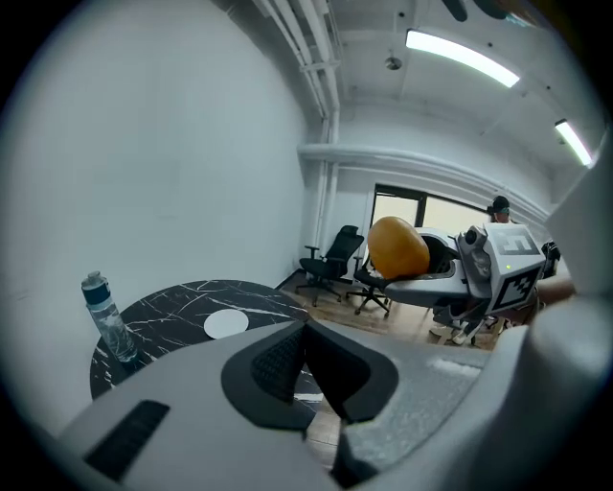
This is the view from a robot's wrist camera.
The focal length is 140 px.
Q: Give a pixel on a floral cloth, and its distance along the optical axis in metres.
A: floral cloth not found
